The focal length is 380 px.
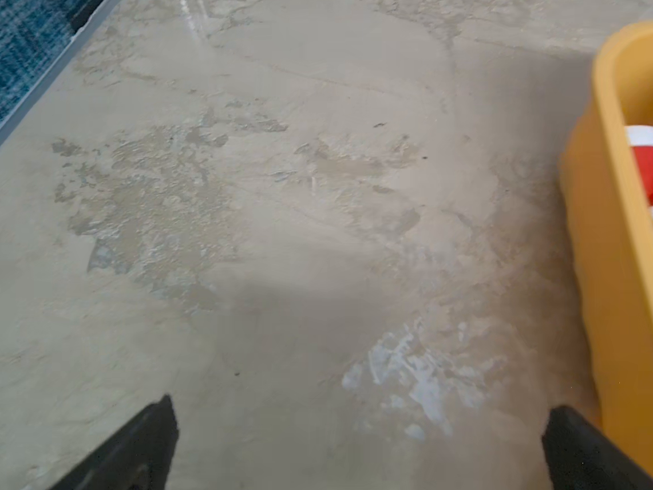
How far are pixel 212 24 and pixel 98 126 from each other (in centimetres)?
10.5

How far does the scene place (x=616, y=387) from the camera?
5.04 inches

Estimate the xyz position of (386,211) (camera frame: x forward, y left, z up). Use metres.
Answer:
(0.204, -0.033, 0.017)

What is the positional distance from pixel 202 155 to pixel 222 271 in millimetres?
70

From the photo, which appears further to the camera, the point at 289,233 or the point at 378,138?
the point at 378,138

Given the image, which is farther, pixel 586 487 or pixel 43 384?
pixel 43 384

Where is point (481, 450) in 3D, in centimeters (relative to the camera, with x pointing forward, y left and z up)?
(15.4, -6.2, -7.6)

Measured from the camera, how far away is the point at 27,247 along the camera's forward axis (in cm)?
20.7

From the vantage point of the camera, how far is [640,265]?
107 mm

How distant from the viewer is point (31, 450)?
6.62 inches

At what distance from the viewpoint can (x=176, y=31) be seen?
0.276 metres

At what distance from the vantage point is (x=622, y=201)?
0.382 ft

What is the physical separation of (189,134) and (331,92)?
89 millimetres

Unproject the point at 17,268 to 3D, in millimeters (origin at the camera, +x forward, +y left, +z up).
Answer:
(203, 147, -9)

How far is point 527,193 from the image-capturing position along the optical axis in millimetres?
203

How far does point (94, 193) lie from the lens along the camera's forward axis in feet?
0.720

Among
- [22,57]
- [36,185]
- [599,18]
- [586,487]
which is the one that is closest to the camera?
[586,487]

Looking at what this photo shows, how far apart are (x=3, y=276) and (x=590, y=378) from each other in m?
0.273

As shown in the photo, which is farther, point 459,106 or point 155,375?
point 459,106

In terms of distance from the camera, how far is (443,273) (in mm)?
187

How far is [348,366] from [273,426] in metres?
0.037

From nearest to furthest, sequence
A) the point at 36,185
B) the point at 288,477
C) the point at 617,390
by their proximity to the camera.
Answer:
the point at 617,390 < the point at 288,477 < the point at 36,185

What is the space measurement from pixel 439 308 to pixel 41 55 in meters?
0.366
